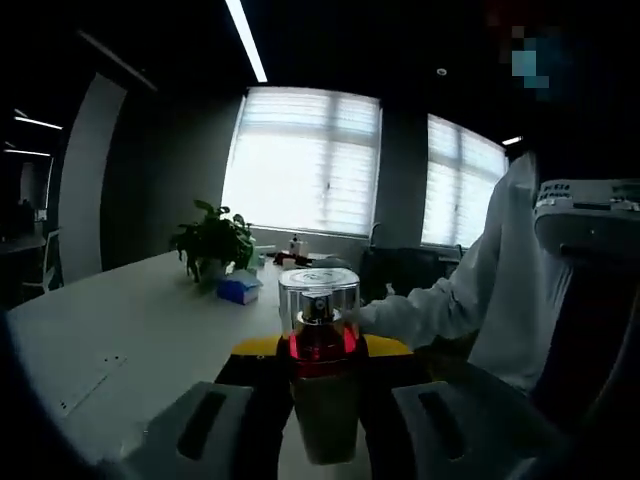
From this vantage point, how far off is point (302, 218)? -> Approximately 7.9ft
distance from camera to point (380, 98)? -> Approximately 7.2ft
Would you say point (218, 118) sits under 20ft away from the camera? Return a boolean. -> True
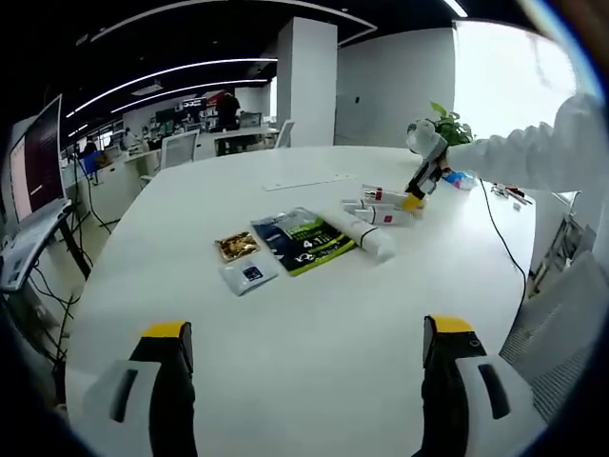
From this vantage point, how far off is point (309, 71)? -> Approximately 7.4ft
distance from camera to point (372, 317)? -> Approximately 0.7ft
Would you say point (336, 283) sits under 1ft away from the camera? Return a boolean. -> True
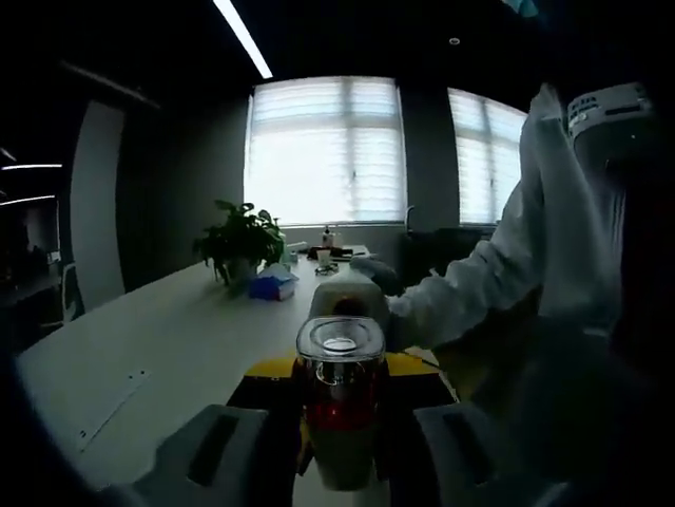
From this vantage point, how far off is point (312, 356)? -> Approximately 0.3ft
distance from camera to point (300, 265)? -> Approximately 4.1ft
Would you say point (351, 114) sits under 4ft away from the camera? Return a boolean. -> False
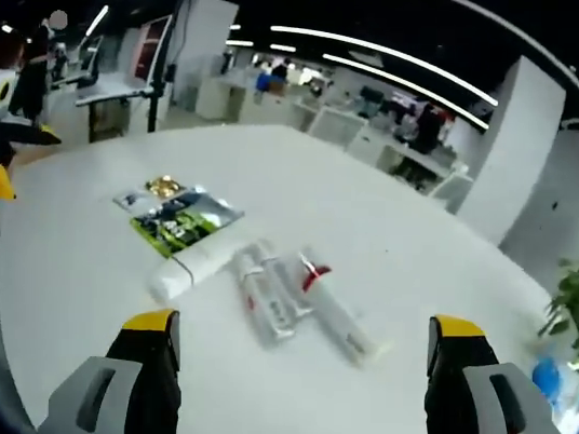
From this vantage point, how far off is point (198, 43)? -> Approximately 9.5ft
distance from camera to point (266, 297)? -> Approximately 0.8ft
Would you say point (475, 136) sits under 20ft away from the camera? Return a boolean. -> True
